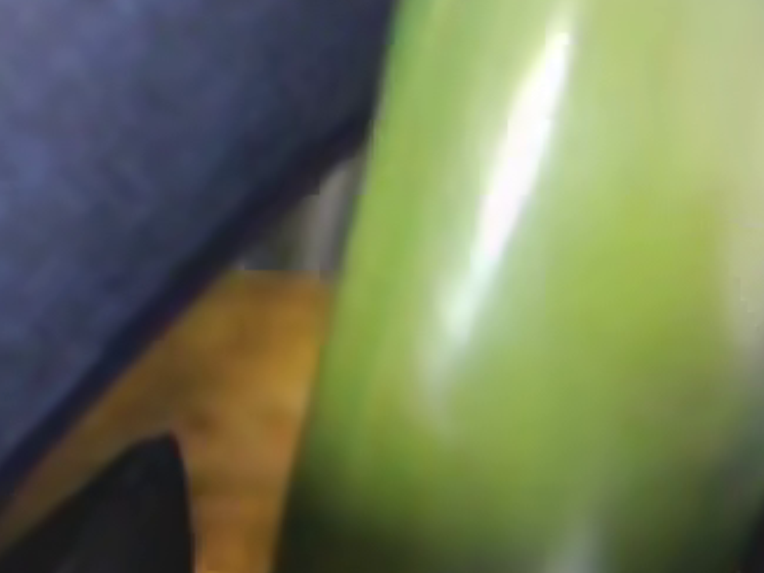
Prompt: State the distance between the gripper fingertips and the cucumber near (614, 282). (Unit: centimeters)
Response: Something like 4.9 cm.

